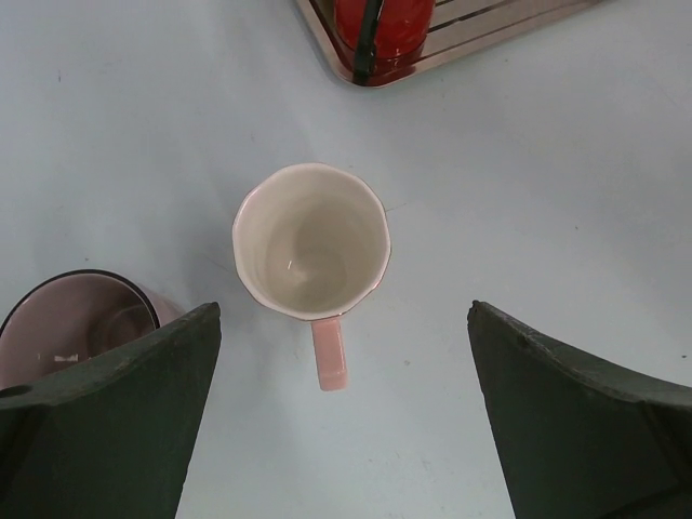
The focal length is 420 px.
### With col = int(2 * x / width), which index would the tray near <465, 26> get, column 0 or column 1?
column 1

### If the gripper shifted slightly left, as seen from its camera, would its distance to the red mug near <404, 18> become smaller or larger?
larger

